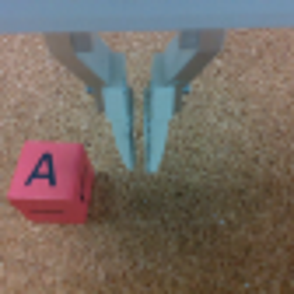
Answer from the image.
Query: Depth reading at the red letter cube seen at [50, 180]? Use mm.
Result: ~192mm
